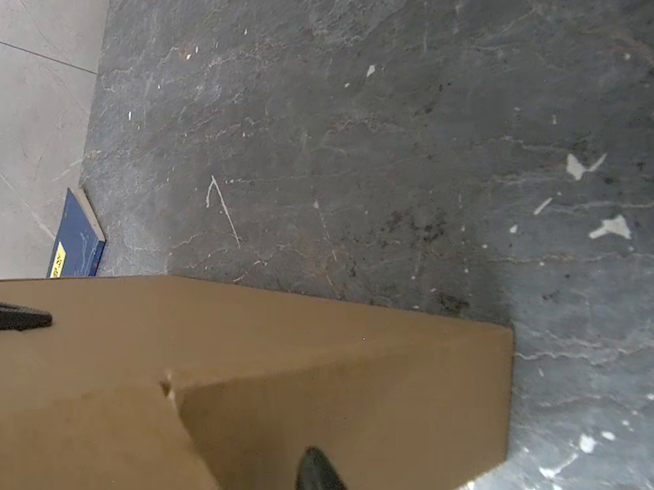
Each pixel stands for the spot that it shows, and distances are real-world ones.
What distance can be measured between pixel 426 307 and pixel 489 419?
53 mm

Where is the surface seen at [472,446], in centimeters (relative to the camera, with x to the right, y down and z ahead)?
(4.9, 6.8, 18.2)

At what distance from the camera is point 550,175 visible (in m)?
0.202

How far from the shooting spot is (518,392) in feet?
0.669

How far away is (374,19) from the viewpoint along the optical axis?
25.9 cm

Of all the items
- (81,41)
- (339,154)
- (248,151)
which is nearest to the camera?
(339,154)

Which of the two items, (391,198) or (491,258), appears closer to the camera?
(491,258)

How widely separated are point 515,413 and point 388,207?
0.329 ft

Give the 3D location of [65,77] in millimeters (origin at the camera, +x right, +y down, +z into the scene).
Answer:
(-407, -247, 600)

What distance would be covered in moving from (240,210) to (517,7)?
19.8cm

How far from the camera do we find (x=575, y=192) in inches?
7.72

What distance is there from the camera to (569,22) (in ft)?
0.659

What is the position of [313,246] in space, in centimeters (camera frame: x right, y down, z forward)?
(-1.1, 0.1, 27.7)

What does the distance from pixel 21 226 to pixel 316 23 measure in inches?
22.80

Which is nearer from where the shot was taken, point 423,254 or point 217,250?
point 423,254

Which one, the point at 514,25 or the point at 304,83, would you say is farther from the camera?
the point at 304,83

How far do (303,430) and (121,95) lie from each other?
502 mm

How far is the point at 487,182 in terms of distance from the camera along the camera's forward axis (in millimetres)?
216

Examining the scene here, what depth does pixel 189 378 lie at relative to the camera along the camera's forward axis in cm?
9.3

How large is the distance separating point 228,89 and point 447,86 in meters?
0.185

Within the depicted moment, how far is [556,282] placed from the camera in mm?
198

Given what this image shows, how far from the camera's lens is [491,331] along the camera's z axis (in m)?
0.194

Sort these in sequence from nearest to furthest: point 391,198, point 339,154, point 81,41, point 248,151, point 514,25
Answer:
point 514,25, point 391,198, point 339,154, point 248,151, point 81,41
